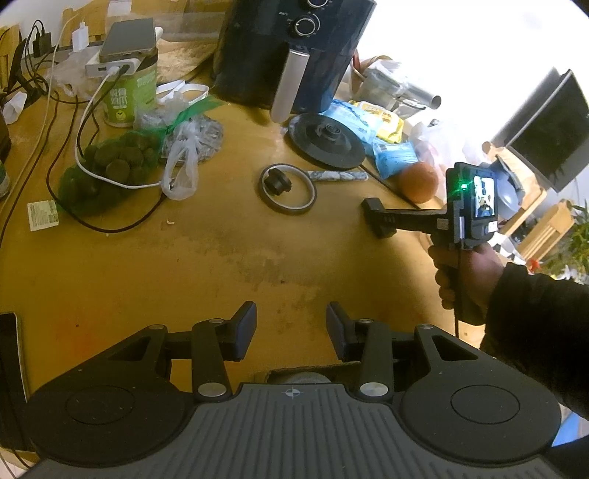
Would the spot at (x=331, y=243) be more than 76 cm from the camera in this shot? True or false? False.
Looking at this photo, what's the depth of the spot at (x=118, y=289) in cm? I'd estimate 24.9 cm.
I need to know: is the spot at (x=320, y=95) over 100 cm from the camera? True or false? False.
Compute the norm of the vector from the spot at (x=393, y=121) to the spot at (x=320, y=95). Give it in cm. Straight line: 18.5 cm.
